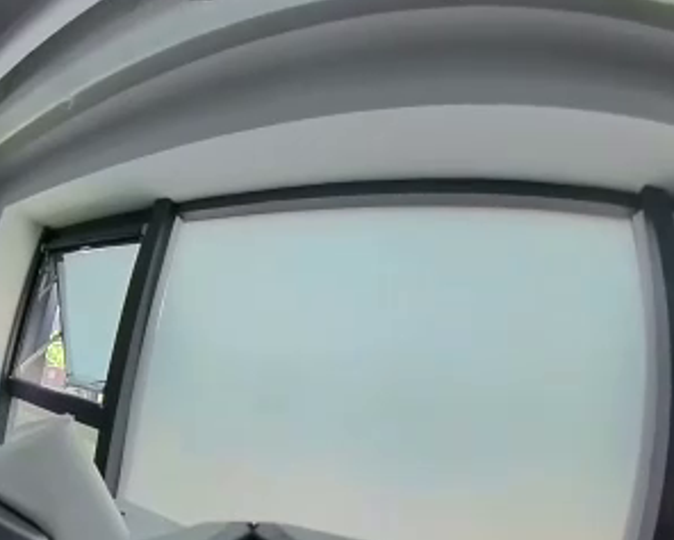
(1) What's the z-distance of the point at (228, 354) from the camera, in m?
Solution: 1.084 m
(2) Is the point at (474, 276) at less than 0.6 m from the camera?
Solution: nope
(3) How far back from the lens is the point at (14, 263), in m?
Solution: 1.368 m
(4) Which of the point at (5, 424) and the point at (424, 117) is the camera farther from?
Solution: the point at (5, 424)
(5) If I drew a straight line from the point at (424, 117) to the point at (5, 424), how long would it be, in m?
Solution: 2.269 m
